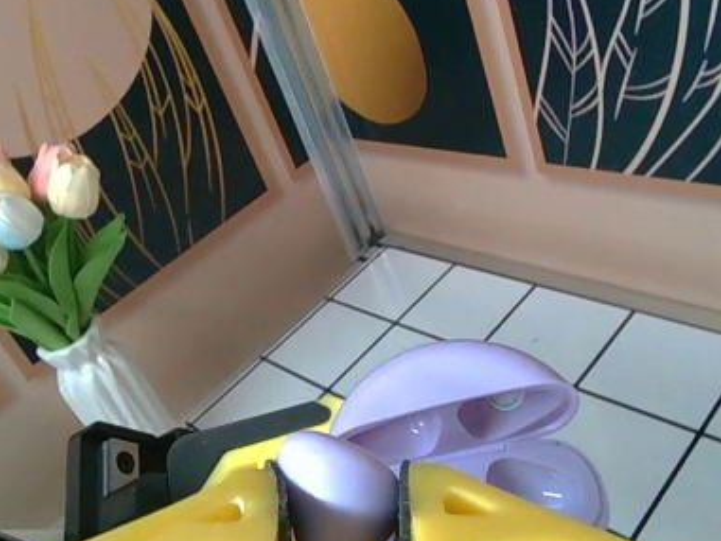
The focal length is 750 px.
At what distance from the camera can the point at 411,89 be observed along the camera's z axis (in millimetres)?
741

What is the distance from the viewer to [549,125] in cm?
64.9

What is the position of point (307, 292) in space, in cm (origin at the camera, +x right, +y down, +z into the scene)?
(-6.0, 2.4, 84.6)

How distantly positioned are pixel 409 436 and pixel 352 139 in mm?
740

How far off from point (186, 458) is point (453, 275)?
630 millimetres

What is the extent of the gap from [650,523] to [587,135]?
306 mm

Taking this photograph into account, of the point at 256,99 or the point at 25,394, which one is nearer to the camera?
the point at 25,394

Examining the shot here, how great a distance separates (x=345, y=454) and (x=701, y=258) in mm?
603

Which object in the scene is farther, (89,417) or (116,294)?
(116,294)

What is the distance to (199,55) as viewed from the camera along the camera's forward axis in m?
0.744

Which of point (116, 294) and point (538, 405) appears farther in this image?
point (116, 294)

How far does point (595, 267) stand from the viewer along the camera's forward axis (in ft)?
2.306

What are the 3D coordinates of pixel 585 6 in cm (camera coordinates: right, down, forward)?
(16.7, -19.7, 55.3)

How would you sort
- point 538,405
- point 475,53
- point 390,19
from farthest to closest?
point 390,19, point 475,53, point 538,405

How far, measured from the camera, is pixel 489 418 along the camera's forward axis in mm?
142

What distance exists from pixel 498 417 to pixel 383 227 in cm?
78.8

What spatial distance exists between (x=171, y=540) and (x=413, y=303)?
698mm

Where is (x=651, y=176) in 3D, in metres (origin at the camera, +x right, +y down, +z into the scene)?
(0.235, -0.076, 0.609)

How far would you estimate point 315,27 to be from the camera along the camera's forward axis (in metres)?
0.785

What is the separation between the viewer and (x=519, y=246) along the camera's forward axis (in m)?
0.764

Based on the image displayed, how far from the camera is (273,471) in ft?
0.295

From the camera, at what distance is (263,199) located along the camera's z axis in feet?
2.749

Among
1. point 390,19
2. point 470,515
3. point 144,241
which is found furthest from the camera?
point 144,241
